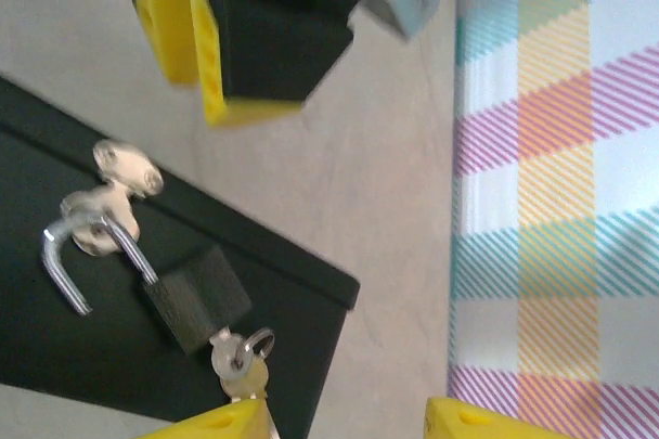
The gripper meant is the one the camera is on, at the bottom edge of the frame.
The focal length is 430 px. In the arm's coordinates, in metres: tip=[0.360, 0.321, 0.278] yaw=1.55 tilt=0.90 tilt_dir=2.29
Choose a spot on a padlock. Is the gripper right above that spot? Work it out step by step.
Padlock: at (193, 298)
Going straight down, the gripper lands at: (185, 375)
Gap right in the image ≈ -0.002 m
Gap up in the image ≈ 0.028 m
Image right, in the arm's axes = (cos(yaw), sin(yaw)) = (cos(1.55), sin(1.55)) = (0.021, 1.000)
Image up, in the arm's axes = (-sin(yaw), cos(yaw)) = (-1.000, 0.021)
Move = gap right × image right + gap up × image up = -0.002 × (0.021, 1.000) + 0.028 × (-1.000, 0.021) = (-0.028, -0.001) m
Goal = tip + move = (0.360, 0.321) + (-0.028, -0.001) = (0.332, 0.320) m
Length of the move = √((-0.028)² + (-0.001)²) = 0.028 m
Lined up (within 0.02 m)? 0.028 ≥ 0.02, so no
